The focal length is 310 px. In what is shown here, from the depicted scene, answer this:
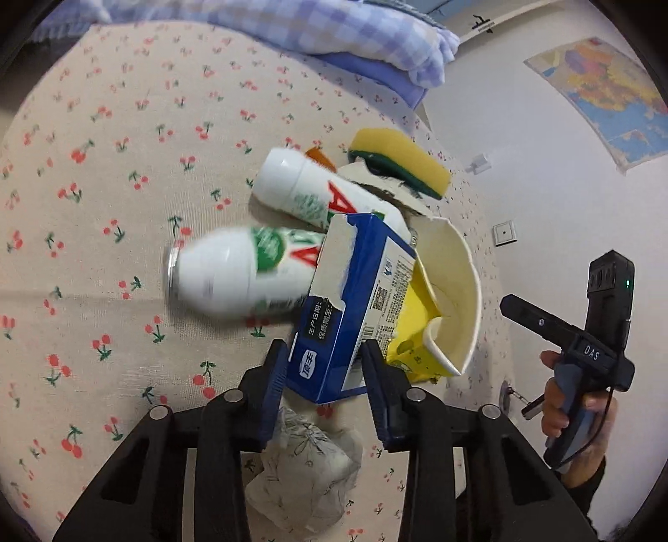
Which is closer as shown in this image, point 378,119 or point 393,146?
point 393,146

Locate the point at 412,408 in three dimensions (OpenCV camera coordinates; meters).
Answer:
(0.025, 0.036, 0.064)

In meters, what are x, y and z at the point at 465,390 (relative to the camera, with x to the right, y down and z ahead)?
(0.171, 0.133, 0.263)

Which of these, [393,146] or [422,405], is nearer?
[422,405]

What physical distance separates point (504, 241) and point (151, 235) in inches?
38.24

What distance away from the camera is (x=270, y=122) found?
0.575 feet

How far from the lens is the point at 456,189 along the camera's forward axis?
15.92 inches

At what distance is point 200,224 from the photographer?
0.127m

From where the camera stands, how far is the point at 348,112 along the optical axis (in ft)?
0.807

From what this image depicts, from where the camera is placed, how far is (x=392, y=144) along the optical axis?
6.91 inches

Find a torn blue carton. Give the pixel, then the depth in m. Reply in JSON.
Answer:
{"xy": [355, 288], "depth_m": 0.104}

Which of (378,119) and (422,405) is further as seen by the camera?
(378,119)

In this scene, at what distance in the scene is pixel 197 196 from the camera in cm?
12.9

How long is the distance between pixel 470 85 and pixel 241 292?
1.861 m

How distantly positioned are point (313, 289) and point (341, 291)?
14 mm

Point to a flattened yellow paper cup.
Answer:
(447, 300)

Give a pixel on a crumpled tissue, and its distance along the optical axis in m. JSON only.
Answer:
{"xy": [305, 471], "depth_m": 0.080}

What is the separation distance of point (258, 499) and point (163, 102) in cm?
24.5

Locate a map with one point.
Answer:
[606, 96]

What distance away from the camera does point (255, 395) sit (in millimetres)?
71

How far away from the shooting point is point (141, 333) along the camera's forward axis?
97 mm
